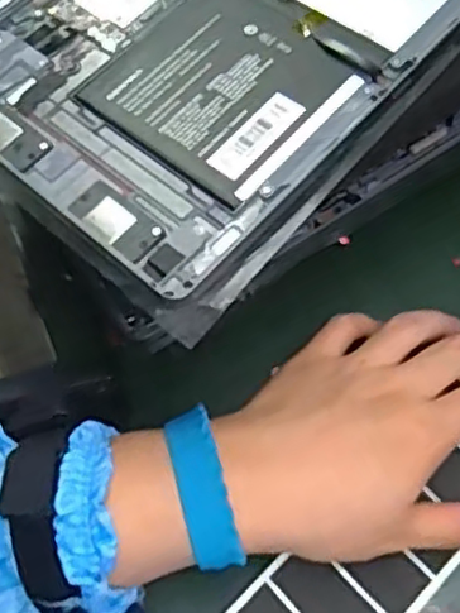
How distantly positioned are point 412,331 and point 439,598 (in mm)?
115

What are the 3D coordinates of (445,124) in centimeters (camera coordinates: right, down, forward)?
(11.0, -9.4, 40.8)

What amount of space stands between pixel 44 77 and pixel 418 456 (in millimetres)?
226

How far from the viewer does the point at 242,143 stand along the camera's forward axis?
30.7 centimetres

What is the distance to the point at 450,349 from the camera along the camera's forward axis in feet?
1.248

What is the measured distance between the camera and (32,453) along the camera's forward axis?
0.349m

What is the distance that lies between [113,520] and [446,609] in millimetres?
155

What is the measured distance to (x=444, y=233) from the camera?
0.443 m

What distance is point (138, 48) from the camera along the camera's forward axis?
33.3 cm

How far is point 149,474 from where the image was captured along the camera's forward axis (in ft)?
1.098

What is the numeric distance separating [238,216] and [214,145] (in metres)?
0.034

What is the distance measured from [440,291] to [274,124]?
16.6 cm

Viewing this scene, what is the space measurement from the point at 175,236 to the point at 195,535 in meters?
0.118

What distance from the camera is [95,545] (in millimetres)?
322

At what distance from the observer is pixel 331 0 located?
13.18 inches

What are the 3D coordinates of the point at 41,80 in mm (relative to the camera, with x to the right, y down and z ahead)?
(-81, -97, 331)

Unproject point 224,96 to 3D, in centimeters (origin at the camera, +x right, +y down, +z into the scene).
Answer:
(-0.2, -8.5, 31.7)

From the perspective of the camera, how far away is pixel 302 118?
12.18 inches
